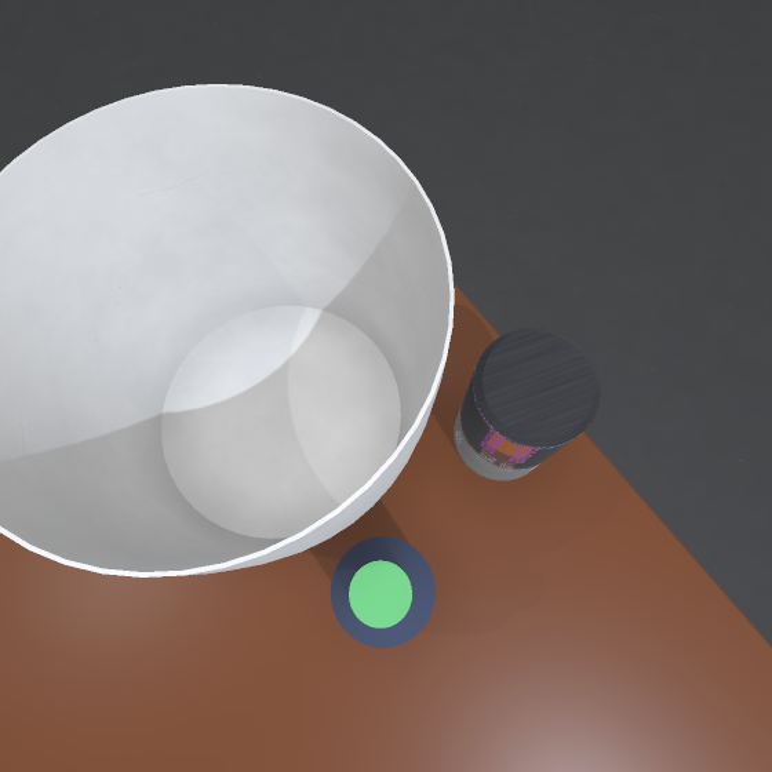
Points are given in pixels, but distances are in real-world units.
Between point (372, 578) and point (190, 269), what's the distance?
Approx. 241 millimeters.

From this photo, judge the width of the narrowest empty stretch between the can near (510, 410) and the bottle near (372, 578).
Approx. 70 millimeters.

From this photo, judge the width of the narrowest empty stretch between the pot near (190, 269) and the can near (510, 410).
Approx. 20 millimeters.

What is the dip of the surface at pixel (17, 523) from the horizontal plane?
Approx. 89 degrees.

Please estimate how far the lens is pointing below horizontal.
Approx. 72 degrees.

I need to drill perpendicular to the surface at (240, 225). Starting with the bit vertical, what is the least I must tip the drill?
Approx. 84 degrees.

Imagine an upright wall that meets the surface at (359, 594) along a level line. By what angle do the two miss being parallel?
Approx. 90 degrees.

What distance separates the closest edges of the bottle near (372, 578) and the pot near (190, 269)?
Approx. 10 millimeters.

